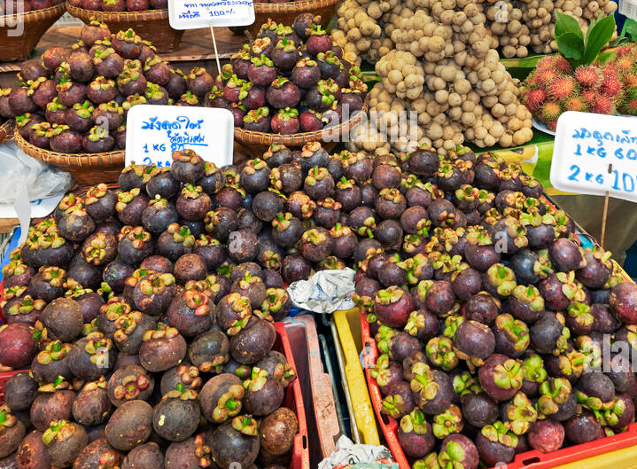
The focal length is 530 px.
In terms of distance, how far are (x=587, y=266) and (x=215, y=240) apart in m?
0.95

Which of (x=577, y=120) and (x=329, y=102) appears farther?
(x=329, y=102)

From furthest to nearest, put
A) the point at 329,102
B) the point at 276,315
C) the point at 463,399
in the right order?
the point at 329,102 → the point at 276,315 → the point at 463,399

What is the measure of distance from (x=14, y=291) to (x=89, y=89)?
2.52 ft

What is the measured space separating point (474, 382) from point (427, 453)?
0.56ft

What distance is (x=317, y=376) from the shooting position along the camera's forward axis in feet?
4.33

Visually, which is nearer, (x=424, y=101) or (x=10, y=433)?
(x=10, y=433)

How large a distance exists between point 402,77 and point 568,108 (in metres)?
0.70

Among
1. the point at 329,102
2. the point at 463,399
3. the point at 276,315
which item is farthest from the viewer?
the point at 329,102

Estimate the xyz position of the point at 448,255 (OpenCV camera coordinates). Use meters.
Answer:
(0.33, 0.05, 1.31)

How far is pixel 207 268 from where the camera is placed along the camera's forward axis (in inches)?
56.0

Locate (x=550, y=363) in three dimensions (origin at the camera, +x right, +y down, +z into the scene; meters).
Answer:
(0.50, 0.27, 1.14)

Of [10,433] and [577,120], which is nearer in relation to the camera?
[10,433]

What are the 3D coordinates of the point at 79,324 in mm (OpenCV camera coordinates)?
(-528, 193, 1283)

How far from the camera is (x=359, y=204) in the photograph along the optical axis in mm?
1554

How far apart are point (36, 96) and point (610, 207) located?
94.0 inches

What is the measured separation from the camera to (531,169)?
79.7 inches

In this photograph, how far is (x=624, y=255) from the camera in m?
2.44

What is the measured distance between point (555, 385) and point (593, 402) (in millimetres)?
88

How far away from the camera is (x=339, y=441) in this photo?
3.78 feet

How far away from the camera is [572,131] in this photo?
1.44 m

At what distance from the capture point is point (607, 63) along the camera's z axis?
80.7 inches

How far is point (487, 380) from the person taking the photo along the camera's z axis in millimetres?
1074
